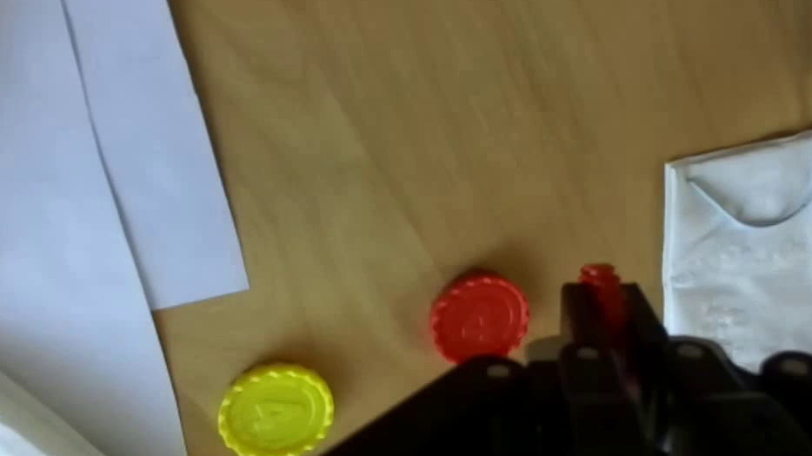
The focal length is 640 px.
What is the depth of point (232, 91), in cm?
15.2
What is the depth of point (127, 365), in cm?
16.8
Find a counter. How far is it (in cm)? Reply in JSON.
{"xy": [417, 87], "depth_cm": 16.5}
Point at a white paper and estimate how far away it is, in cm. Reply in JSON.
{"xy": [183, 217], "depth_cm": 15.9}
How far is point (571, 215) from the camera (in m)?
0.195
